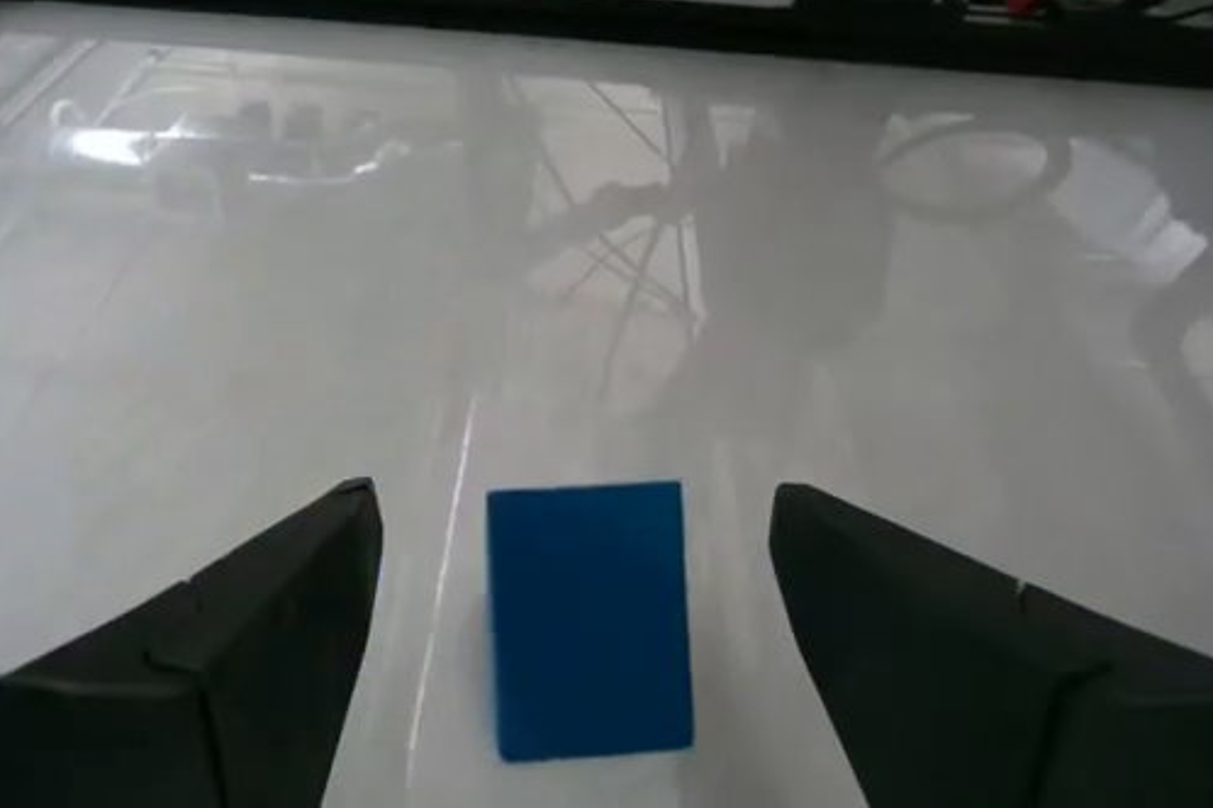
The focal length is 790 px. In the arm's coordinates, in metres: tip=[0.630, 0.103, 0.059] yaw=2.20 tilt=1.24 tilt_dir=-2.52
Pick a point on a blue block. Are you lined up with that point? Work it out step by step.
Blue block: at (585, 543)
Where the gripper would land if lowered straight down: (577, 555)
Gap right in the picture ≈ 0.002 m
Gap up in the picture ≈ 0.002 m
Picture right, in the arm's axes = (cos(yaw), sin(yaw)) = (cos(2.20), sin(2.20)) = (-0.589, 0.808)
Picture up, in the arm's axes = (-sin(yaw), cos(yaw)) = (-0.808, -0.589)
Move = gap right * picture right + gap up * picture up = 0.002 * (-0.589, 0.808) + 0.002 * (-0.808, -0.589) = (-0.003, 0.000) m
New position = tip + move = (0.630, 0.103) + (-0.003, 0.000) = (0.627, 0.103) m
Length of the move = sqrt((-0.003)^2 + 0.000^2) = 0.003 m
Lined up (within 0.02 m)? 0.003 < 0.02, so yes
